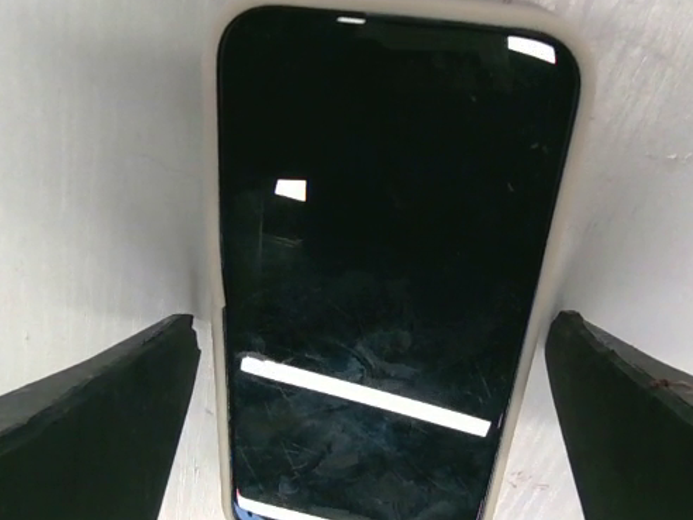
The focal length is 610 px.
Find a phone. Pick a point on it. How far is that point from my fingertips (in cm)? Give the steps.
Where the fingertips would meet: at (373, 325), depth ≈ 14.9 cm
Phone: at (396, 97), depth ≈ 11.7 cm
Ahead = object depth - fingertip depth = 11.7 - 14.9 = -3.2 cm
Right of the fingertips ≈ 0.5 cm
Down from the fingertips ≈ -4.7 cm
Straight-line distance = √(ahead² + right² + down²) = √((-3.2)² + 0.5² + (-4.7)²) = 5.7 cm
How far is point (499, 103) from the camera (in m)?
0.12
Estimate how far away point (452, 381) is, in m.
0.15
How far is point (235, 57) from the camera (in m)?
0.12
